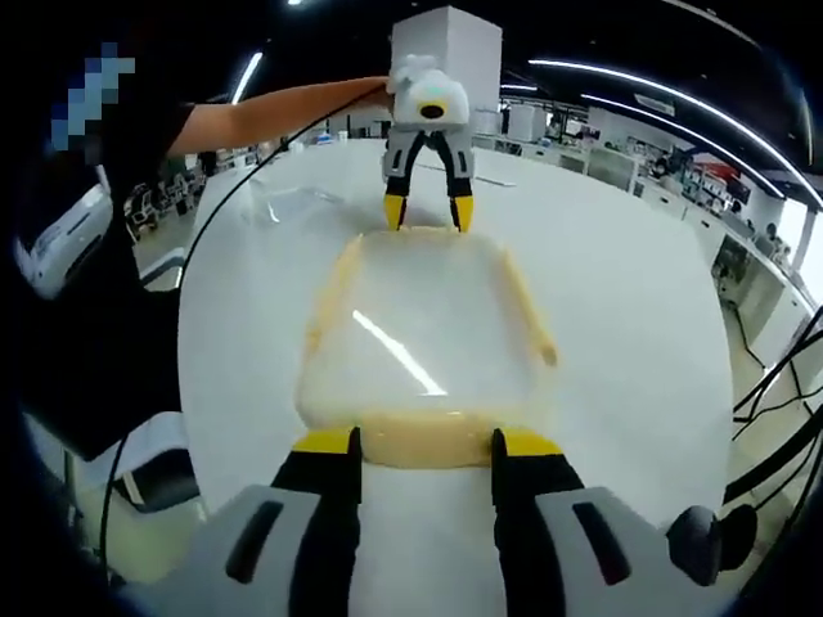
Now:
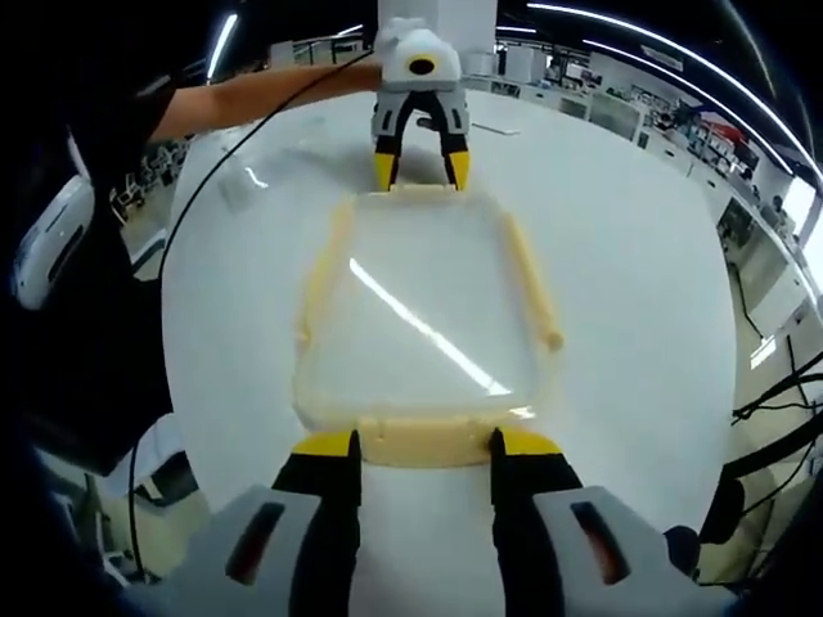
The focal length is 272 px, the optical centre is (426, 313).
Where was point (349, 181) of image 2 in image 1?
[360, 222]
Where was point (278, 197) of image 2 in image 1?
[292, 231]
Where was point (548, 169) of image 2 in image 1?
[544, 216]
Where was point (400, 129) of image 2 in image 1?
[409, 169]
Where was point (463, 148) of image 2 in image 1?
[468, 192]
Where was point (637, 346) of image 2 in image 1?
[631, 363]
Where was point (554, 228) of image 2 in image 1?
[549, 265]
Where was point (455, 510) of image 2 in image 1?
[453, 516]
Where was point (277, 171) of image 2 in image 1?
[291, 208]
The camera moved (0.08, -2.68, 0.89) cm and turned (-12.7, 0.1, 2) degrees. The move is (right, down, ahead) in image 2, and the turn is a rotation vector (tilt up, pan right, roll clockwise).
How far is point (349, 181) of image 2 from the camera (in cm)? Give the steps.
Match in image 1: (360, 222)
Lens distortion: too large to triangulate
Depth ≈ 28.0 cm
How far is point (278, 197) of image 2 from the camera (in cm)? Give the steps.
Match in image 1: (292, 231)
Lens distortion: too large to triangulate
Depth ≈ 27.1 cm
